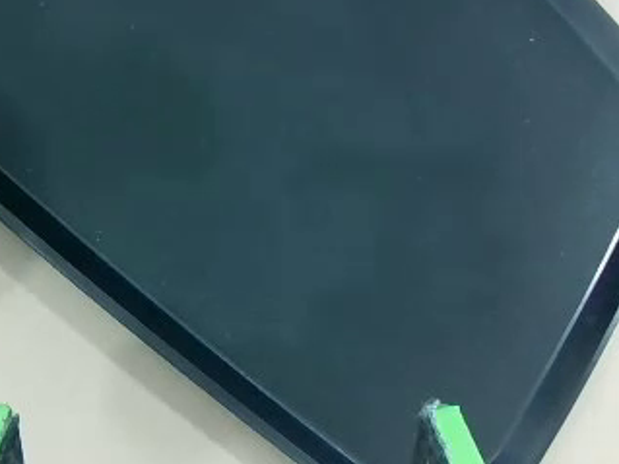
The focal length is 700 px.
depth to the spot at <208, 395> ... 258 millimeters.
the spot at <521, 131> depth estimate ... 315 millimeters.
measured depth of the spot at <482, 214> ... 302 millimeters.
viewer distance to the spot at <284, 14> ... 284 millimeters.
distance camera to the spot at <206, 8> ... 274 millimeters.
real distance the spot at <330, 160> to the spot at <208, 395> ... 104 millimeters.
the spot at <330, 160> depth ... 282 millimeters.
